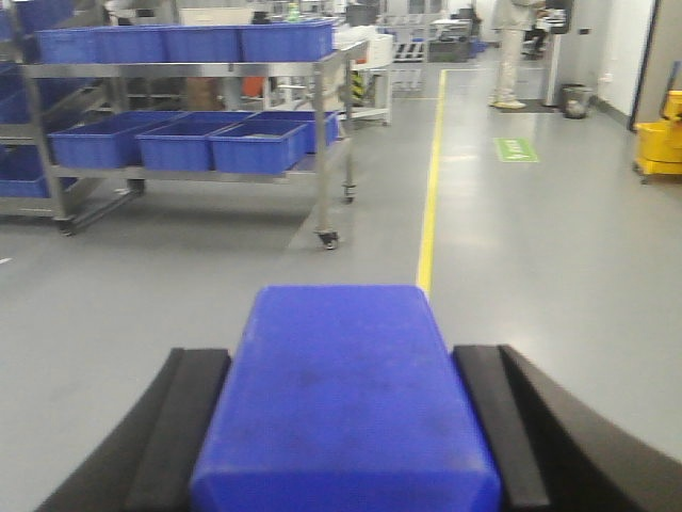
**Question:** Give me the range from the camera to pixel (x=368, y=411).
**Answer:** 0.08 meters

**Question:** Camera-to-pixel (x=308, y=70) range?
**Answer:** 2.19 meters

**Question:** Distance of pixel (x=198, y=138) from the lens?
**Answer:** 2.34 meters

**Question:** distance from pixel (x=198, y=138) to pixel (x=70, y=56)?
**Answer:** 0.73 meters

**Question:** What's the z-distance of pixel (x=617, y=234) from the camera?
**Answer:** 2.47 meters

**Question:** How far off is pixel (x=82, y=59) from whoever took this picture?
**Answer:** 2.43 meters

